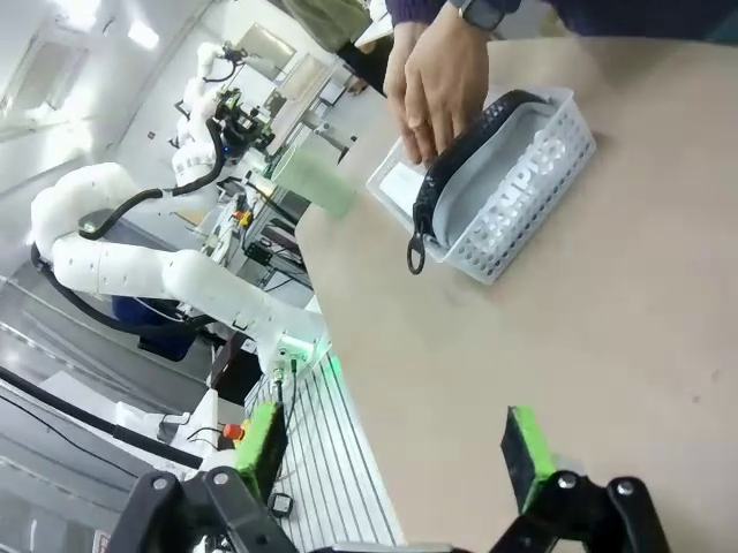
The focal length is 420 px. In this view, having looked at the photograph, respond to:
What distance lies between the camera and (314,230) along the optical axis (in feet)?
3.352

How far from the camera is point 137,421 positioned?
1.085 meters

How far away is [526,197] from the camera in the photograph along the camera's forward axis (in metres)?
0.376

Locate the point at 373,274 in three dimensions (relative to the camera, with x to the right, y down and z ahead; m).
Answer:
(0.018, -0.026, 0.708)

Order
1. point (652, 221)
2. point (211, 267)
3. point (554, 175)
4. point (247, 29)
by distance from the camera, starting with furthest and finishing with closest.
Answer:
point (247, 29)
point (211, 267)
point (554, 175)
point (652, 221)

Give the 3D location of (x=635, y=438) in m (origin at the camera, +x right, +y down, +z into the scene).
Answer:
(0.186, 0.101, 0.231)

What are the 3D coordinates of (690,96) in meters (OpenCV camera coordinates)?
(0.302, -0.179, 0.271)

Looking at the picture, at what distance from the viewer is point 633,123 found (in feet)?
1.090

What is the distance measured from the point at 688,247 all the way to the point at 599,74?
0.276 metres

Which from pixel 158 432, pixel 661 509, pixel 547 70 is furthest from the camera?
pixel 158 432

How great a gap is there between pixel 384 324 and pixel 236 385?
172.3 centimetres

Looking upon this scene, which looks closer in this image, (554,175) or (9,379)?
(554,175)

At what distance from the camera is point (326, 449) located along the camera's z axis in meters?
0.867

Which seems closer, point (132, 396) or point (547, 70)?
point (547, 70)

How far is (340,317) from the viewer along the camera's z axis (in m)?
0.737

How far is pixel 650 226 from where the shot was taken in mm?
284

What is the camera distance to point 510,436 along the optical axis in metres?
0.123

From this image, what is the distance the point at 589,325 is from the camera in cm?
30.7

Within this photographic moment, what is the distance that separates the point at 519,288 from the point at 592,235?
0.092 m

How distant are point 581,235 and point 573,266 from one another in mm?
32

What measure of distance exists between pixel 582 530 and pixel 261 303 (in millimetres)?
881

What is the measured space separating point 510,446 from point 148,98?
189.06 inches

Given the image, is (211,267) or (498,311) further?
(211,267)
